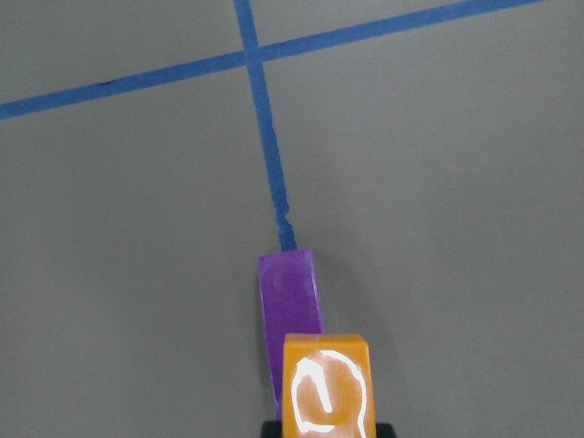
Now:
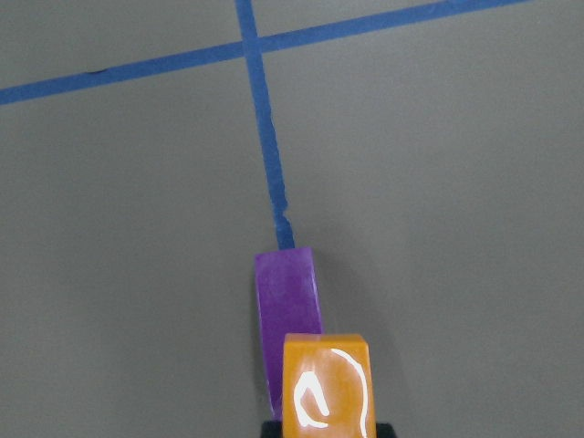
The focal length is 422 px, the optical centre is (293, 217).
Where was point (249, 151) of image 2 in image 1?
[252, 157]
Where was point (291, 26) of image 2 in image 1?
[291, 34]
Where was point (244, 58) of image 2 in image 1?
[245, 67]
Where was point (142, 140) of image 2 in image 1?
[150, 147]
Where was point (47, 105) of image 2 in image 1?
[60, 115]
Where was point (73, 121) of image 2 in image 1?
[84, 131]
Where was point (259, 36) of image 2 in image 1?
[260, 45]
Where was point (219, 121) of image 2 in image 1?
[222, 128]
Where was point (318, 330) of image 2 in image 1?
[319, 330]
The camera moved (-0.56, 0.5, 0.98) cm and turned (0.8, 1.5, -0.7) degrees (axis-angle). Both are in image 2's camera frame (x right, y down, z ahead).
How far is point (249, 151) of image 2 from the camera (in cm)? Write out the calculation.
In image 1: (252, 157)
Lens distortion: small
Without the rotation = (252, 157) rotated by (-0.8, -1.5, 0.7) degrees = (242, 162)
Shift in y = 162 - 151 = 11 px
Pixels from centre = 162 - 217 = -55 px
Depth = (focal length * move down - pixels from centre * move ahead) / shift = (422 * 0.5 - (-55) * 0.98) / 11 = (211 - (-53.9)) / 11 = 264.9 / 11 = 24.1 cm
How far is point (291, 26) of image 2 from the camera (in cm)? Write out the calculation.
In image 1: (291, 34)
Lens distortion: small
Without the rotation = (291, 34) rotated by (-0.8, -1.5, 0.7) degrees = (282, 41)
Shift in y = 41 - 26 = 15 px
Pixels from centre = 41 - 217 = -176 px
Depth = (focal length * move down - pixels from centre * move ahead) / shift = (422 * 0.5 - (-176) * 0.98) / 15 = (211 - (-172.48)) / 15 = 383.48 / 15 = 25.6 cm
